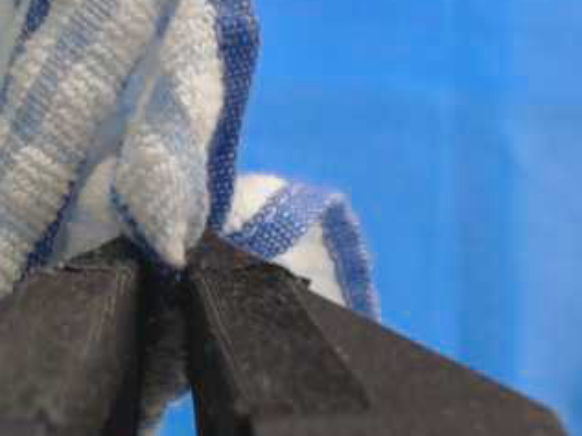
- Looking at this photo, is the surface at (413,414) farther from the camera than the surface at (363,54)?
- No.
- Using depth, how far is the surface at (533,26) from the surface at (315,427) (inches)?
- 26.4 inches.
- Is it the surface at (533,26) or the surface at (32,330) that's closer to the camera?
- The surface at (32,330).
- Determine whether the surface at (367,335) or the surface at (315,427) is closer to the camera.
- The surface at (315,427).
